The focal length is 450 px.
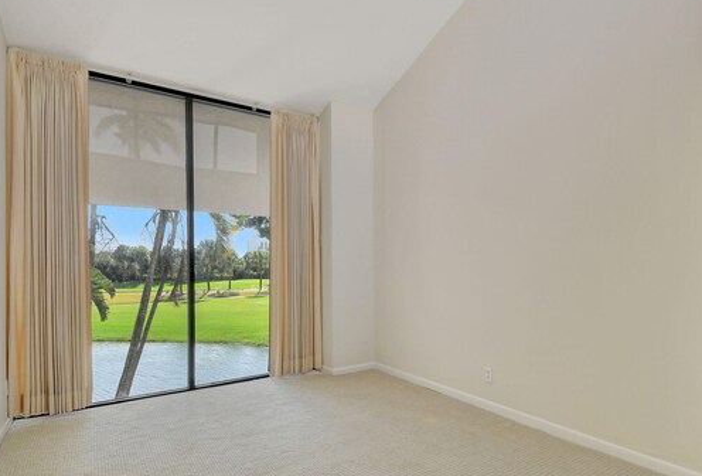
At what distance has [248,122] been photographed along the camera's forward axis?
4553mm

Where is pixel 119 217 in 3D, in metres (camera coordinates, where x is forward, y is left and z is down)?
(3.91, 1.89, -0.16)

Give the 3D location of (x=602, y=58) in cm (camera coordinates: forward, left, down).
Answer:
(264, -151, -107)

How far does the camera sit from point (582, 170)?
2.69 m

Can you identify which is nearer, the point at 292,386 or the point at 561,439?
the point at 561,439

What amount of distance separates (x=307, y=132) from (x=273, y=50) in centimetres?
98

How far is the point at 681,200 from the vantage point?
2200 mm

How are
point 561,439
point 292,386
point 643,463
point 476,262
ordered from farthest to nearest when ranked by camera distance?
1. point 292,386
2. point 476,262
3. point 561,439
4. point 643,463

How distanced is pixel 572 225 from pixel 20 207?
3745 mm

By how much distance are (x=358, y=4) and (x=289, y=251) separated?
2.22 meters

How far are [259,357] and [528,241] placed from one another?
2.87 m

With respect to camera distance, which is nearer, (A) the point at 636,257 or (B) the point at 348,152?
(A) the point at 636,257

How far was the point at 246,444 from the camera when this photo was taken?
9.18ft

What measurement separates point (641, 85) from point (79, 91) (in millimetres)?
3857

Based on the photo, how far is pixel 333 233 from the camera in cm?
453

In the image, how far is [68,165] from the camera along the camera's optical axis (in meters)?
3.58

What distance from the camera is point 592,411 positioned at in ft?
8.36

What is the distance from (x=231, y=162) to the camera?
442 centimetres

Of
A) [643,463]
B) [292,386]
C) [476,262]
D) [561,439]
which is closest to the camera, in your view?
[643,463]

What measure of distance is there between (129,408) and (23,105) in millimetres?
2328

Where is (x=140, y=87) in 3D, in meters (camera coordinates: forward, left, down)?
(4.04, 1.75, -1.26)

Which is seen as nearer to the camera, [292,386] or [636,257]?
[636,257]

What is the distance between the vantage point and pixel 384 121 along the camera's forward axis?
4639 millimetres
